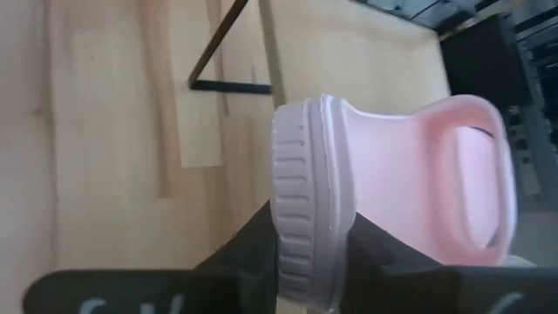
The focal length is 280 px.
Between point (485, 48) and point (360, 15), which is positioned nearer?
point (360, 15)

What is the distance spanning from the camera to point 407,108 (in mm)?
217

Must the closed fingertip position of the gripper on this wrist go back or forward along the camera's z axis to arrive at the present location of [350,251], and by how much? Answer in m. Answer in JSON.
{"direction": "back", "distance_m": 0.034}

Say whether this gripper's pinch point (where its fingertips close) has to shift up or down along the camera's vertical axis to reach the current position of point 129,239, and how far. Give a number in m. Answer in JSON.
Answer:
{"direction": "down", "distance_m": 0.047}

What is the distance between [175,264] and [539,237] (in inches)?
136.29

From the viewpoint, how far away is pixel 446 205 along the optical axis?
16.8cm

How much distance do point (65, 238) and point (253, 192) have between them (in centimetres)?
15.8

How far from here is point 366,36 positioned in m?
0.205

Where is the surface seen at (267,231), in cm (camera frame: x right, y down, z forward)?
(-0.3, 2.0, 7.6)

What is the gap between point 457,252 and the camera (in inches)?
6.30

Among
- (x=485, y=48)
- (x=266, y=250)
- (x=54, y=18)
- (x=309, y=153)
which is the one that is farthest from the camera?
(x=485, y=48)

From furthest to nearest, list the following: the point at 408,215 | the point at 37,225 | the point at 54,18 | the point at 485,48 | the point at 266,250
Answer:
the point at 485,48, the point at 54,18, the point at 37,225, the point at 408,215, the point at 266,250

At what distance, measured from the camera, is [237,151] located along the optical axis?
29.1cm

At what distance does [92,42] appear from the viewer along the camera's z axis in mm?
236

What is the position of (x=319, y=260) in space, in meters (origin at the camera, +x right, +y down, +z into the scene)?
(0.012, 0.029, 0.080)

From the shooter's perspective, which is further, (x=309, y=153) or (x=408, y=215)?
(x=408, y=215)

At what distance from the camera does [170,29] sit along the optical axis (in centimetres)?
27.6

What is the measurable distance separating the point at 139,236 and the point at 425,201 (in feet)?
0.700

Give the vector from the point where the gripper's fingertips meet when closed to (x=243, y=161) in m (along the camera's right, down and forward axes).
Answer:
(-0.046, -0.015, 0.184)

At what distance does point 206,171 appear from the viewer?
270 millimetres

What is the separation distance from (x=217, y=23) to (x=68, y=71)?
15.2cm

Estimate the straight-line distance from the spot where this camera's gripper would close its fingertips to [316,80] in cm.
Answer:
8.7

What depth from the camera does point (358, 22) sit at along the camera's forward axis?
0.203 m

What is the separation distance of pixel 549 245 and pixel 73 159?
12.350 feet

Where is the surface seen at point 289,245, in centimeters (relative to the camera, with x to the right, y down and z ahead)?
(0.3, 2.5, 8.2)

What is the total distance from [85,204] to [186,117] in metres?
0.110

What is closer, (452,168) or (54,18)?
(452,168)
